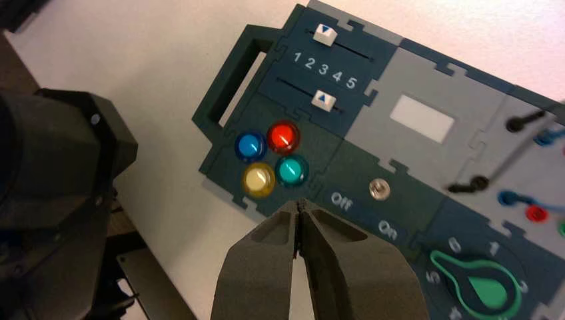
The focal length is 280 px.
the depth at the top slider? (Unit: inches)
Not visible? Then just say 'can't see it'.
10.2

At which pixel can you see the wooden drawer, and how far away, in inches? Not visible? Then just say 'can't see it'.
can't see it

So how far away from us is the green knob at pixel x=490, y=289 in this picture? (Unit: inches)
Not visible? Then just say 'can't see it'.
8.1

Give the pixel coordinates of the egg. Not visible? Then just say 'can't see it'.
can't see it

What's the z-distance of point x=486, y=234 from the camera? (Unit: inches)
8.9

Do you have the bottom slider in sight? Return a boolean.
True

